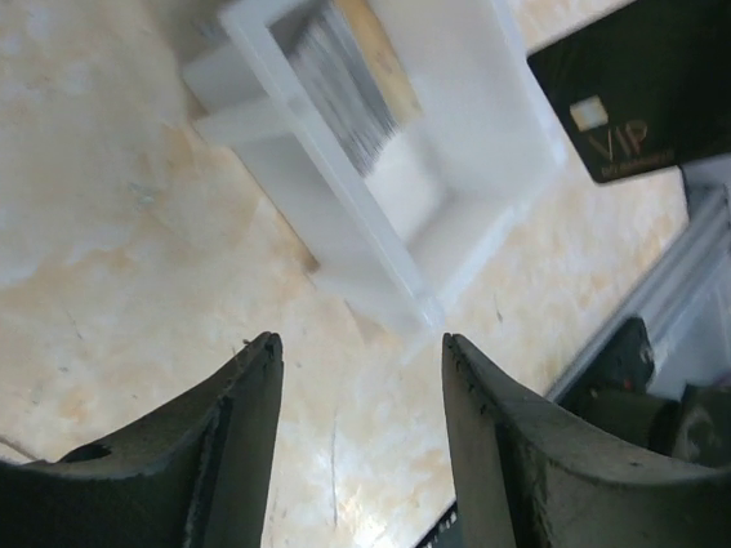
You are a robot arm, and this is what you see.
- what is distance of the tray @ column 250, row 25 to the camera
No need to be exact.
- The camera is 0.17 meters from the tray @ column 250, row 25.
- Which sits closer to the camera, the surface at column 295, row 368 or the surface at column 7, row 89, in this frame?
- That would be the surface at column 7, row 89.
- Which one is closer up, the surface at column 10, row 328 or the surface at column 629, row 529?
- The surface at column 629, row 529 sits closer.
